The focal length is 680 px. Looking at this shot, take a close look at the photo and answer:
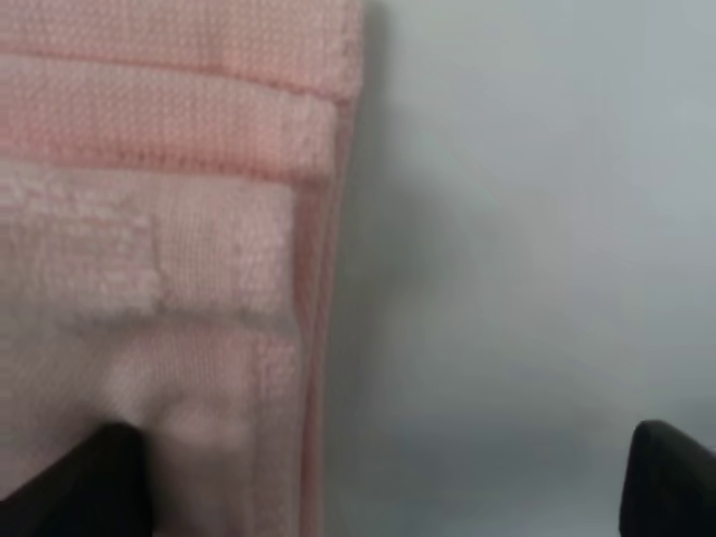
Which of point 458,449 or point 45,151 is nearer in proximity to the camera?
point 45,151

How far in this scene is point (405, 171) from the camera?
119 millimetres

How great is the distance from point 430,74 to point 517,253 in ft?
0.122

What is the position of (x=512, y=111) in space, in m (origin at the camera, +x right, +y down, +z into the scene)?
(0.026, -0.028, 0.117)

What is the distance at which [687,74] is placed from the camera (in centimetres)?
11.9

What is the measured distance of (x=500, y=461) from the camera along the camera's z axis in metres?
0.147

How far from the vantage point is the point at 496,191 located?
0.401ft

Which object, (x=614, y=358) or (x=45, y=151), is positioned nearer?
(x=45, y=151)

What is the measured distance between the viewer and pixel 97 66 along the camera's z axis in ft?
0.327

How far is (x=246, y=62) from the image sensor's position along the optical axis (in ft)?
0.338

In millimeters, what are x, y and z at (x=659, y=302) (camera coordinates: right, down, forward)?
(59, 6, 135)

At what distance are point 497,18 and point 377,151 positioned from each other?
0.029m

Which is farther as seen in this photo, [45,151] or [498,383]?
[498,383]

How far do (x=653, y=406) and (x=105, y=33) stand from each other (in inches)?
4.95

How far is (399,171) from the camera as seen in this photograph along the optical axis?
0.390ft

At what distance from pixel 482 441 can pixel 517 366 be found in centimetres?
1.9

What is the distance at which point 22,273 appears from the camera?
0.096 m

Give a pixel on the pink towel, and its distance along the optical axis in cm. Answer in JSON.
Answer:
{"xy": [168, 223], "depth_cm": 9.6}
